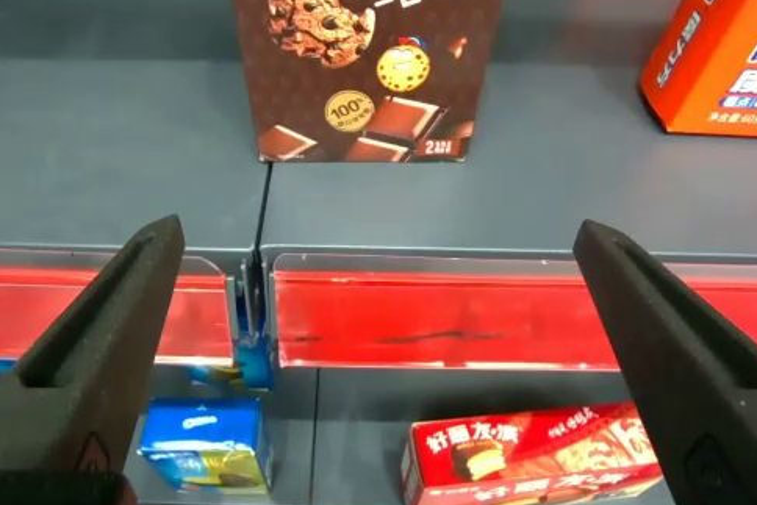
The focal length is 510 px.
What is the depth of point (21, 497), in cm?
5.8
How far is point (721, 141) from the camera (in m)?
0.23
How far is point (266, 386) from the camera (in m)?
0.56
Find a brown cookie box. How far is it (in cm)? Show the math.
Pixel: (322, 22)
Edge pixels: (246, 65), (485, 65)
Size in pixels = 485 - 246 = 239 px
True size ≈ 8.8 cm
Distance = focal length * true size / size in pixels = 510 * 8.8 / 239 = 18.8 cm
